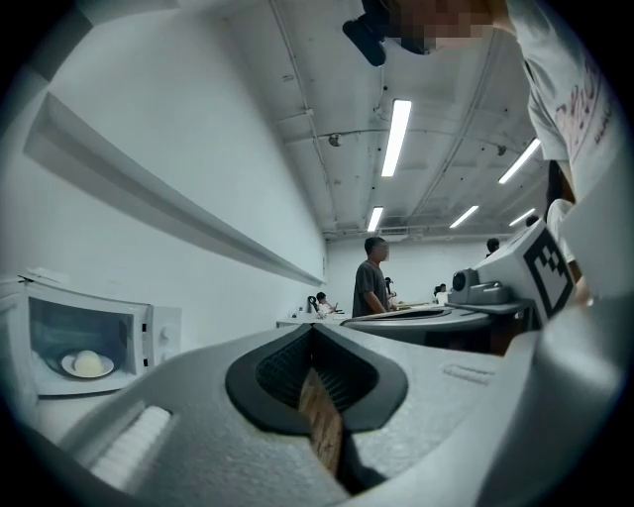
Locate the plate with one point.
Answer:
[106, 365]

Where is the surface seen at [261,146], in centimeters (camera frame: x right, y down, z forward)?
(-51.9, -102.6, 123.5)

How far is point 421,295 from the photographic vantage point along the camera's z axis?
393.2 centimetres

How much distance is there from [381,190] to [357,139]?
1494 mm

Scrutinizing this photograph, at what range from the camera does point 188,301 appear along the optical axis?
677 mm

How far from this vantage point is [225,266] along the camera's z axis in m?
1.00

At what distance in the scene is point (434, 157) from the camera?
6.968ft

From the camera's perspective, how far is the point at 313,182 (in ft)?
8.80

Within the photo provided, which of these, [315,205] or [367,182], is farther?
[315,205]

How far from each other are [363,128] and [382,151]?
62.3cm

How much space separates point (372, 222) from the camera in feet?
11.37

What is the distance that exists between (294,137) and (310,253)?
6.552 feet

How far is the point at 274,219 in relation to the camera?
151.2 centimetres

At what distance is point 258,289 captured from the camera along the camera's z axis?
1378 mm

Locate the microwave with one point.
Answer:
(95, 338)

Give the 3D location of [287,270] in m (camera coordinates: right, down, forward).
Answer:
(-0.387, 0.279, 2.130)

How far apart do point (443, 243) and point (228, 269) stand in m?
5.85

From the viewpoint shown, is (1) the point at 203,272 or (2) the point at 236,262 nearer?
(1) the point at 203,272

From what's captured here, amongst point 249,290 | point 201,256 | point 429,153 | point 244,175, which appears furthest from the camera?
point 429,153
